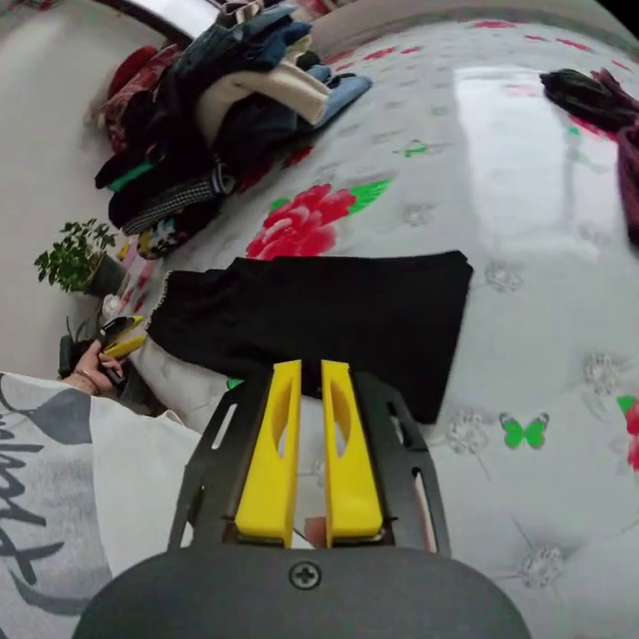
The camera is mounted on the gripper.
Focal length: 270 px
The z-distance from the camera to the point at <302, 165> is 590 mm.
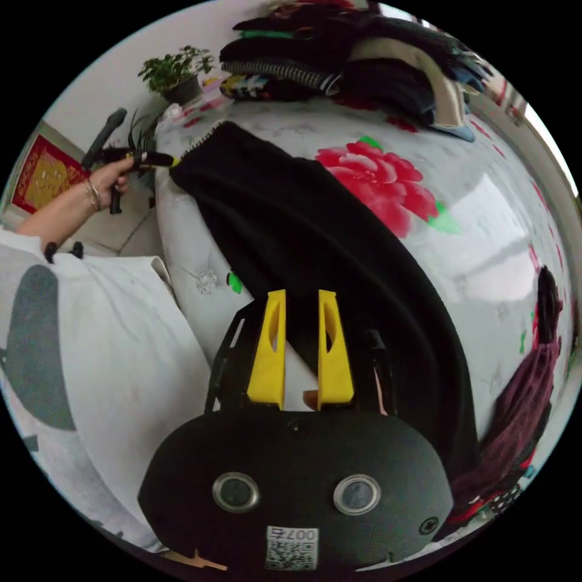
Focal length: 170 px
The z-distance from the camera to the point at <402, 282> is 191 mm.
